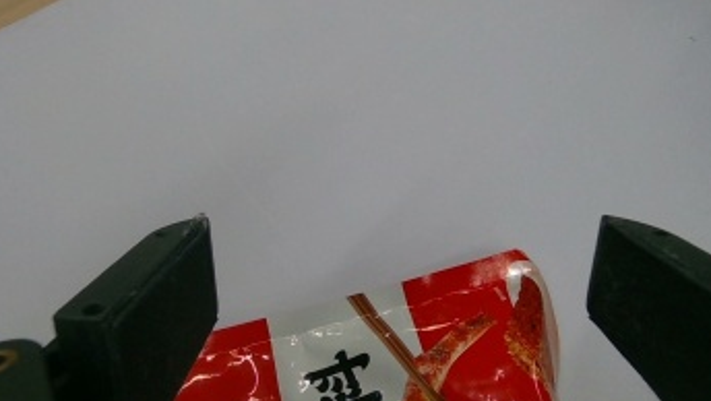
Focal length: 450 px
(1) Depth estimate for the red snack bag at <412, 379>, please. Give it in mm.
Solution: 163 mm
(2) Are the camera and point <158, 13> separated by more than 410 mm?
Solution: no
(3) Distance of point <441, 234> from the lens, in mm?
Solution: 213 mm
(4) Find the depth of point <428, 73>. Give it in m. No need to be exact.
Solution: 0.27 m
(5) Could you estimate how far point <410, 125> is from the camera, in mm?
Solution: 250 mm
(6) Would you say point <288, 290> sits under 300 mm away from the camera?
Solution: yes
